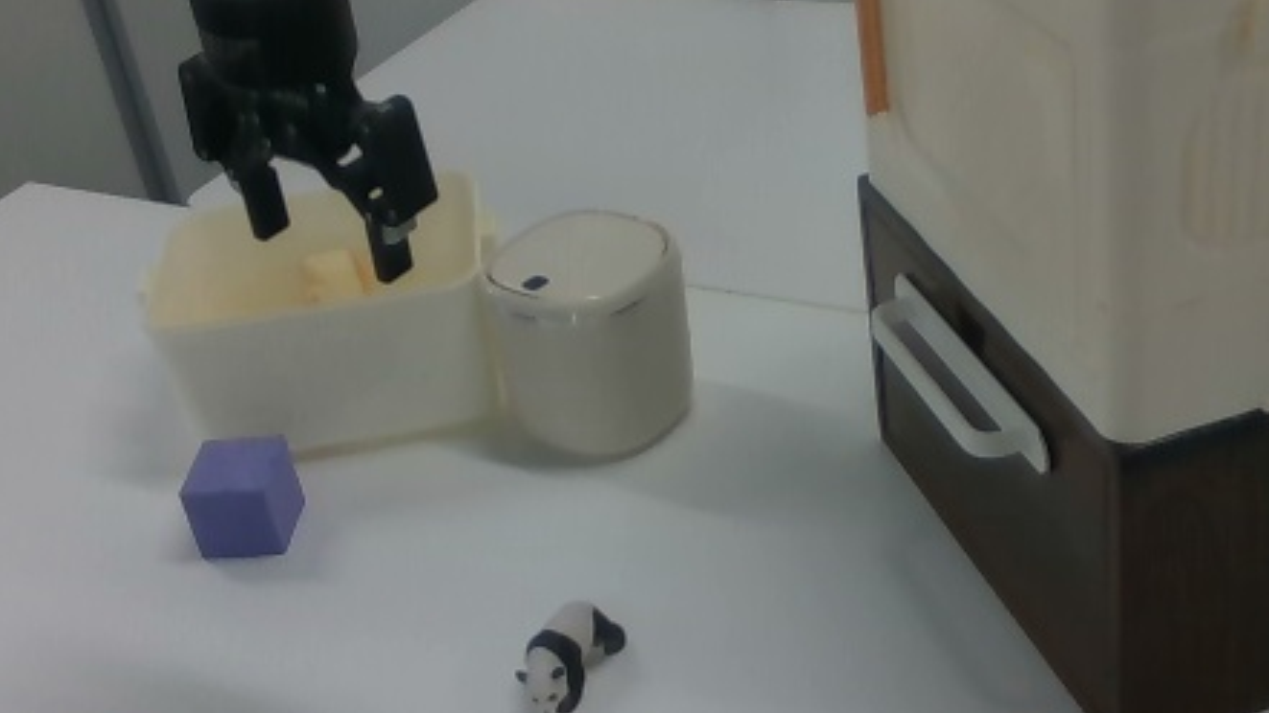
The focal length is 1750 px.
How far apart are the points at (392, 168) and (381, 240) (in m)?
0.053
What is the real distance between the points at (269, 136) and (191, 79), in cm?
5.3
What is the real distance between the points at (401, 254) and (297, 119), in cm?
8.6
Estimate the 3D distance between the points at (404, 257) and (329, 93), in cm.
9.7
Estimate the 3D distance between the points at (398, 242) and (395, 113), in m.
0.075
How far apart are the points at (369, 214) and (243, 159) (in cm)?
8.4
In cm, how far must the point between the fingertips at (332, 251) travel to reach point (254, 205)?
4.9
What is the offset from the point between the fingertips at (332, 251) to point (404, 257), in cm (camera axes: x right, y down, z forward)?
4.5, 0.6, -3.3
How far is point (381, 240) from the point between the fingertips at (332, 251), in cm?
5.7
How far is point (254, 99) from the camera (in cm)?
88.8
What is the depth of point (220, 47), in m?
0.837
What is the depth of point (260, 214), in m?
0.951
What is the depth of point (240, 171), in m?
0.929
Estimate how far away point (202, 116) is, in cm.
92.1
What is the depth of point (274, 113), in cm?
88.5
